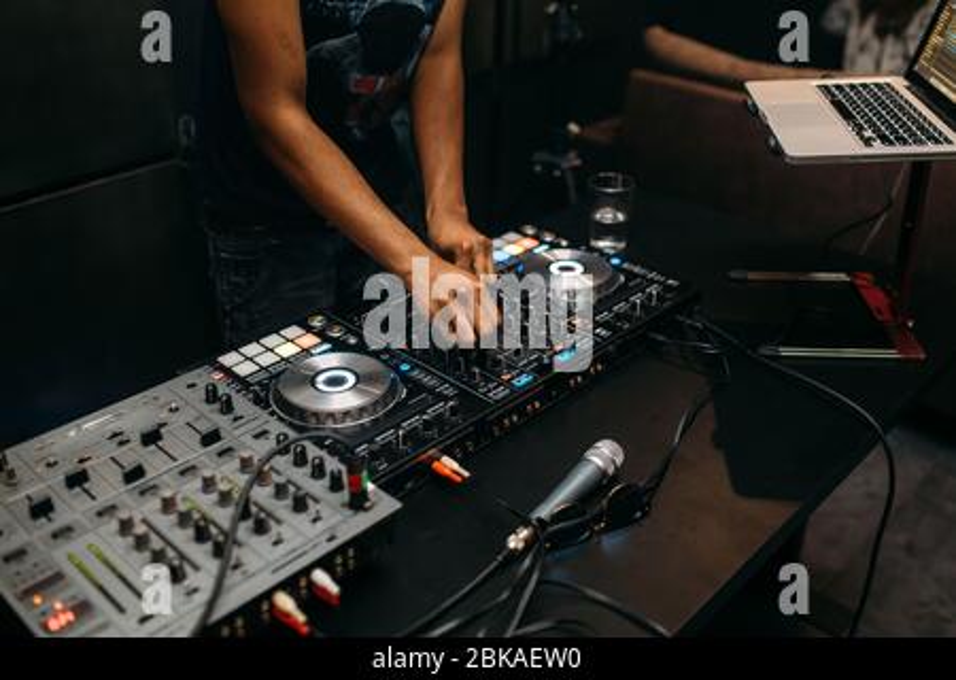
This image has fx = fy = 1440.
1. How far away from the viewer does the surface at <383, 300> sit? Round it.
160 cm
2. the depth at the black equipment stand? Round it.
182 cm
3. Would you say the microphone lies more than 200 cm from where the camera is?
no
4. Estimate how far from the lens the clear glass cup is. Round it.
193 cm
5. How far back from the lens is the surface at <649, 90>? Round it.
255 cm
